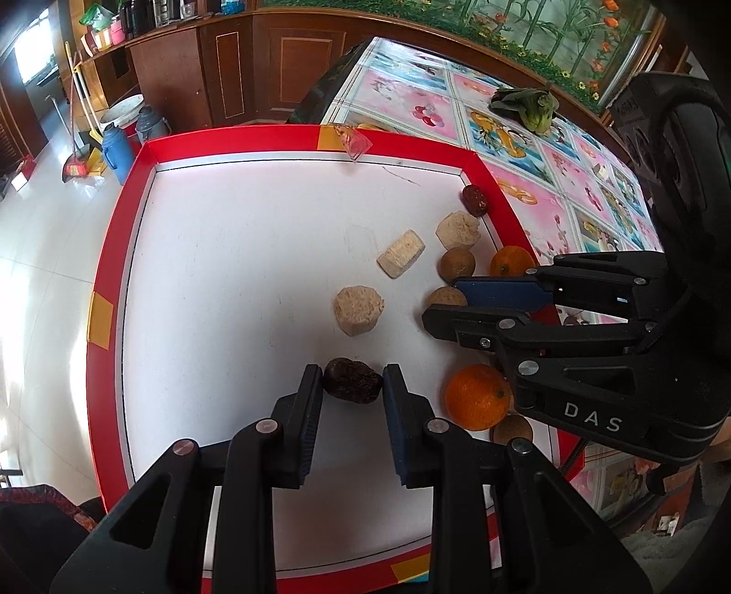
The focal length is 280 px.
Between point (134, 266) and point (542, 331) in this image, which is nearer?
point (542, 331)

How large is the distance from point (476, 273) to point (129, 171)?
5.434 feet

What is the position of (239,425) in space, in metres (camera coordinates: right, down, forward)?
(-0.052, 0.058, 0.114)

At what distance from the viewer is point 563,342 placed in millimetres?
74

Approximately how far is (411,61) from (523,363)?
53.6cm

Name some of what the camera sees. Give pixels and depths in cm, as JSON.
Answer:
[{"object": "dried date", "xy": [352, 381], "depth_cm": 11.3}, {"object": "red-rimmed tray", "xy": [136, 192], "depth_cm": 13.0}]

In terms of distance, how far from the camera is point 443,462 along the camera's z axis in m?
0.063

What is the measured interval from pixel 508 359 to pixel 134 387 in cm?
16.8

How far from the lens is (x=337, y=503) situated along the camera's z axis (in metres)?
0.108

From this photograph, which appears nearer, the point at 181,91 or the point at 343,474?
the point at 343,474

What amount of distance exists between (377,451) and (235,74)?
1.494 m

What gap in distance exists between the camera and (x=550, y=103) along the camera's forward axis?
27.6 cm

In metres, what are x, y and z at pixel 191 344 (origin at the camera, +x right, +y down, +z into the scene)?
(-0.079, 0.022, 0.123)

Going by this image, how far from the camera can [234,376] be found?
0.122 m

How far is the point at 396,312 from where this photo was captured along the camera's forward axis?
0.153m

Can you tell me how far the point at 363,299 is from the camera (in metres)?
0.134

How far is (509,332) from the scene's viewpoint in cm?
9.3

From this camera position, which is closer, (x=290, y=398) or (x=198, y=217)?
(x=290, y=398)
